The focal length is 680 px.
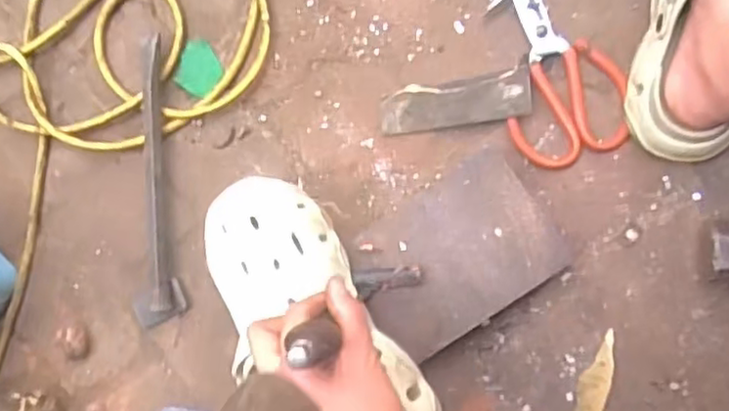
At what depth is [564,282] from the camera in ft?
1.95

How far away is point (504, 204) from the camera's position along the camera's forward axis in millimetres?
545

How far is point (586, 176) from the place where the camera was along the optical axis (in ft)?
1.94

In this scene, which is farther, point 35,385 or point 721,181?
point 35,385

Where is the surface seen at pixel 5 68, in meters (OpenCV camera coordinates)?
(-0.362, -0.137, 0.683)

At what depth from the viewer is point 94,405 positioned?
69.3 centimetres

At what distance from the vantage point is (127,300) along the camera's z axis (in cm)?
68.7

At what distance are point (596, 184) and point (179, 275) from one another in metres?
0.40

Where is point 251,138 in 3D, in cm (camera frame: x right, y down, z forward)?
(-10.8, -6.4, 64.9)

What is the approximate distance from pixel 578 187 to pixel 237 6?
14.29 inches

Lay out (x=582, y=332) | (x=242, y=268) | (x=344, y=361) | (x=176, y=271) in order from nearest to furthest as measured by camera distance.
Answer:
(x=344, y=361) < (x=242, y=268) < (x=582, y=332) < (x=176, y=271)

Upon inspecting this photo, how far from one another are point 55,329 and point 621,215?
560mm

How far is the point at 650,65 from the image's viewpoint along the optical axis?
0.54 meters

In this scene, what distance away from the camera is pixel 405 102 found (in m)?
0.61

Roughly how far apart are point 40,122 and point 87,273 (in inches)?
6.22

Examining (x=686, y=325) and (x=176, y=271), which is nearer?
(x=686, y=325)

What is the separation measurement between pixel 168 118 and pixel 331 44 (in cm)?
17.4

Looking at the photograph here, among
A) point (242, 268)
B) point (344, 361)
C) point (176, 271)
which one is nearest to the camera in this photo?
point (344, 361)

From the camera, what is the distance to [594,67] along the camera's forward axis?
583 mm

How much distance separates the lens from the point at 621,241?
58.1 centimetres

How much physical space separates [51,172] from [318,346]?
0.45 meters

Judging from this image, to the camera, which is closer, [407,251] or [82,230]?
[407,251]

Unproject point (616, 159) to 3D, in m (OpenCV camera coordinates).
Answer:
(0.216, -0.039, 0.583)
